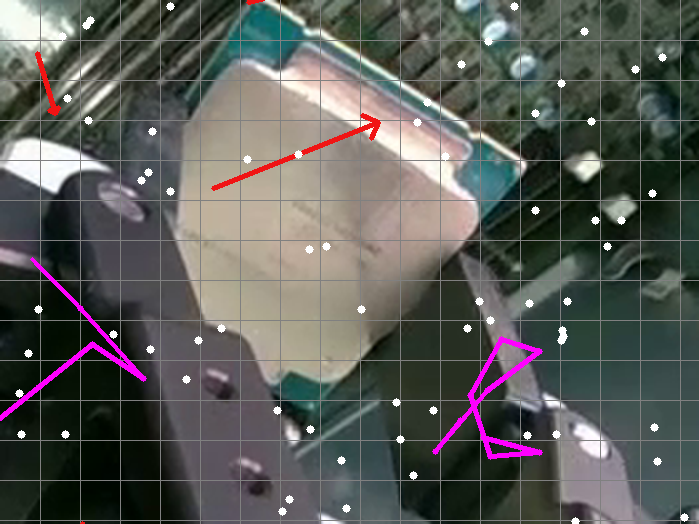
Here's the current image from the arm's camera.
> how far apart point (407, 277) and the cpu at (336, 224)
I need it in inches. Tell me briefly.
Looks like 0.5in.
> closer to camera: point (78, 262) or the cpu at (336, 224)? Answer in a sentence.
The nearer one is point (78, 262).
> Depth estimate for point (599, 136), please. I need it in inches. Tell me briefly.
14.2in or so.
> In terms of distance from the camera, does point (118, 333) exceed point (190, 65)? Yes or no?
no
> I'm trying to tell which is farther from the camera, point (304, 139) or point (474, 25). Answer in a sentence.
Point (474, 25) is more distant.
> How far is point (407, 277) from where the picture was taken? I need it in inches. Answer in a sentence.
I'd say 6.0in.
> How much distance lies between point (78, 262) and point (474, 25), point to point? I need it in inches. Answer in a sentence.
They're about 10.4in apart.
